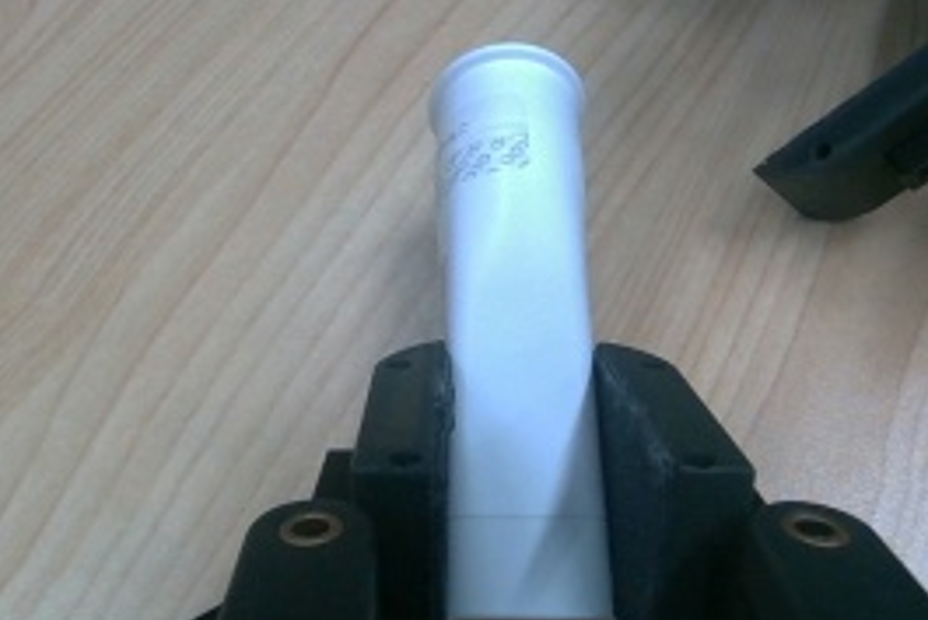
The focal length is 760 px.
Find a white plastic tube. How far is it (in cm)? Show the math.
Position in the image: (527, 534)
Edge pixels: (450, 346), (590, 341)
Span in pixels = sqrt((590 - 450)^2 + (346 - 341)^2) = 140 px
True span: about 1.7 cm
Distance from the camera = focal length * true span / span in pixels = 760 * 1.7 / 140 = 9.2 cm
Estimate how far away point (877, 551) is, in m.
0.067
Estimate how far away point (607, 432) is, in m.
0.088
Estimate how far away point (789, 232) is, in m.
0.148
